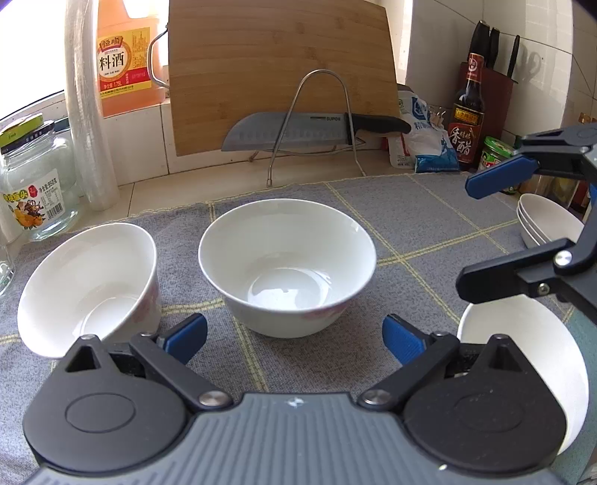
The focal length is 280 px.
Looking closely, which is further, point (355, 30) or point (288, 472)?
point (355, 30)

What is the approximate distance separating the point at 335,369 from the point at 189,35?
1.191 feet

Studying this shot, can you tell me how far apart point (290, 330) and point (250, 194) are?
20.8 cm

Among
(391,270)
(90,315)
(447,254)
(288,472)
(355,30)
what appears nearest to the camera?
(288,472)

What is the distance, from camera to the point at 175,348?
0.336ft

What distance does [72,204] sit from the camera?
0.258m

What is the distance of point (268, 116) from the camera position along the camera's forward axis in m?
0.304

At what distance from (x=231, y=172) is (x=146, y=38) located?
23.7cm

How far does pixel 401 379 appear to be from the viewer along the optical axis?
0.214 ft

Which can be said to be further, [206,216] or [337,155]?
[337,155]

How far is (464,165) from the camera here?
455 millimetres

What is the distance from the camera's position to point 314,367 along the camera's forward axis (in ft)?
0.516

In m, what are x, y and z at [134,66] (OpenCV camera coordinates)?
(-0.213, -0.244, 0.258)

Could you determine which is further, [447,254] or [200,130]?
[200,130]

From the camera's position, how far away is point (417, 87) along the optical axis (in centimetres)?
44.6

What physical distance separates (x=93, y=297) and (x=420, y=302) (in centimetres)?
25.3

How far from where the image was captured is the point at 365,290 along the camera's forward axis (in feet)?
0.685

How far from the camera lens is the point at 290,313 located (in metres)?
0.128

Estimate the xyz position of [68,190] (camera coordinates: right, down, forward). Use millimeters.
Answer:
(-273, -74, 246)

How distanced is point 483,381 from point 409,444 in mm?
30

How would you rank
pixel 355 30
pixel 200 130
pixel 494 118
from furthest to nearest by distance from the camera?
pixel 494 118 > pixel 355 30 > pixel 200 130

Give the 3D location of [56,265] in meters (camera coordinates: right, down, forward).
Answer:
(-0.170, 0.010, 0.144)

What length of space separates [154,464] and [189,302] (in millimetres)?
166
